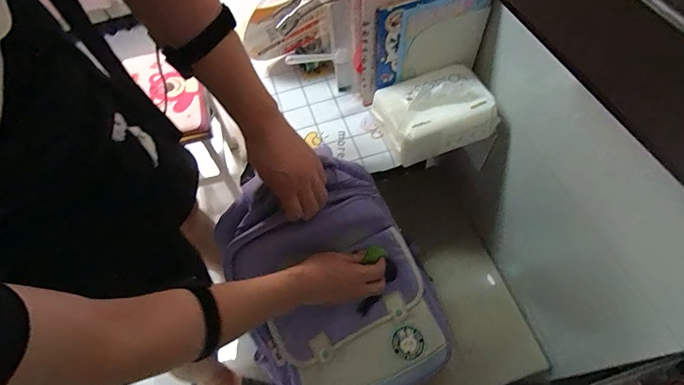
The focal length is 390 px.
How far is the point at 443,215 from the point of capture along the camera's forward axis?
1.04 meters

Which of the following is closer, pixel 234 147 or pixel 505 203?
pixel 505 203

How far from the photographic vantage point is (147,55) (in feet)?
3.62

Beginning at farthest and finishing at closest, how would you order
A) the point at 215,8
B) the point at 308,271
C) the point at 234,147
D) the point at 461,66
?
1. the point at 234,147
2. the point at 461,66
3. the point at 308,271
4. the point at 215,8

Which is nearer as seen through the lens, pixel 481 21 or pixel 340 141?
pixel 481 21

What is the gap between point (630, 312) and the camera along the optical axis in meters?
0.49

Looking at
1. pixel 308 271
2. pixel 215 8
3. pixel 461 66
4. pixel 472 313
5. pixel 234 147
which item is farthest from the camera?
pixel 234 147

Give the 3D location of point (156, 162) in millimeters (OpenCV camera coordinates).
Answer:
(-305, -49, 637)

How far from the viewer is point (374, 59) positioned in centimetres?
56.7

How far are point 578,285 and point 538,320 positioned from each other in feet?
0.57

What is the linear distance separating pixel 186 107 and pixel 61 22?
0.65m

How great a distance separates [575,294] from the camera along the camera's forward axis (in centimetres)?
58.0

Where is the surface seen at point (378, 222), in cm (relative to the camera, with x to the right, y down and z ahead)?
(6.1, 5.0, 65.3)

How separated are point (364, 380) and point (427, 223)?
524 millimetres

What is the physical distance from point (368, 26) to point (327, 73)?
236 mm

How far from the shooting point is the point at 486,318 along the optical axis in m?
0.78

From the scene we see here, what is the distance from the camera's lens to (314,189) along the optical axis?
1.742ft

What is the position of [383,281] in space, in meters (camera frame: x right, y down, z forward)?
(0.067, 0.142, 0.622)

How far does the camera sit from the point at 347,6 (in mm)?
569

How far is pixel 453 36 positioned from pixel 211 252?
605 mm

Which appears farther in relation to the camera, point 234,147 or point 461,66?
point 234,147

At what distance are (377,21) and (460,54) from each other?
0.571ft

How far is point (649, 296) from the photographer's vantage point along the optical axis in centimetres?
45.4
